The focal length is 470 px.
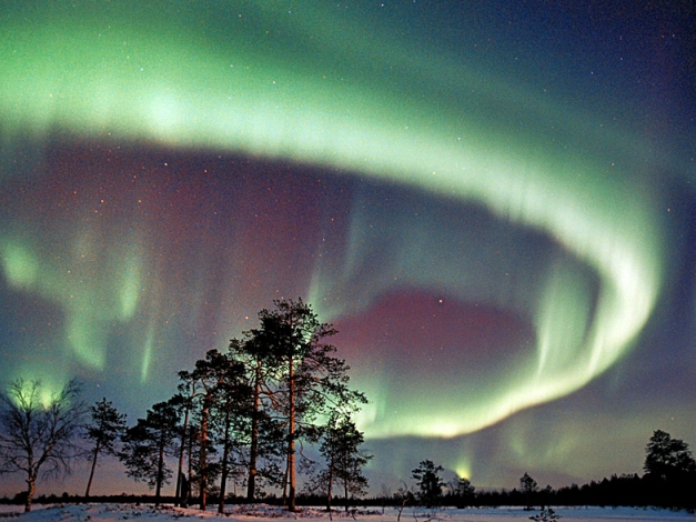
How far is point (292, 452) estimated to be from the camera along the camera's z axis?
1036 inches

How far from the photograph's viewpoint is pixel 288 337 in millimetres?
27930

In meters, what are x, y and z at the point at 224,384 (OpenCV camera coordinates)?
(-7.65, 7.79, 29.17)

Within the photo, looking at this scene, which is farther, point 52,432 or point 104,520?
point 52,432

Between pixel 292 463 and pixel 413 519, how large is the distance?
8.91 m

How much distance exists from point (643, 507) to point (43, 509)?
201 feet

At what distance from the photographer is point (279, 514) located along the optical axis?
25020 mm

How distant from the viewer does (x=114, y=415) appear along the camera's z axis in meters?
55.2

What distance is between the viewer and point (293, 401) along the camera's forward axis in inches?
1095

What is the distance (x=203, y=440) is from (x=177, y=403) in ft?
56.6

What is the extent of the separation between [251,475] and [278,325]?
8612mm

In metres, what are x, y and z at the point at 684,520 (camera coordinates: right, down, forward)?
(26.10, 20.26, 36.68)

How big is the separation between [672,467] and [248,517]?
71681 millimetres

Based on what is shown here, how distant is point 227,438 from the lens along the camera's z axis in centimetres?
2843

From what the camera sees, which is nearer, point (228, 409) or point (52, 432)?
point (228, 409)

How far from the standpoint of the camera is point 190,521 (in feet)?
70.0

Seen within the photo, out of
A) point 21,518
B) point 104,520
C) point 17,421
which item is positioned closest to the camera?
point 104,520

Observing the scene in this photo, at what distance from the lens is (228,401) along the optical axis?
94.0 feet

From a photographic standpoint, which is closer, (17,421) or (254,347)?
(254,347)

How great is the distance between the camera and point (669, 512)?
46289 mm

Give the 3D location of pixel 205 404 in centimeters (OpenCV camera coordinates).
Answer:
(-949, 971, 3137)

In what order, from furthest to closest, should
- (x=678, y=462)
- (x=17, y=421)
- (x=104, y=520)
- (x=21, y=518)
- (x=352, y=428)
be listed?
(x=678, y=462), (x=352, y=428), (x=17, y=421), (x=21, y=518), (x=104, y=520)

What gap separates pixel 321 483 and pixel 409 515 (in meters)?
7.71
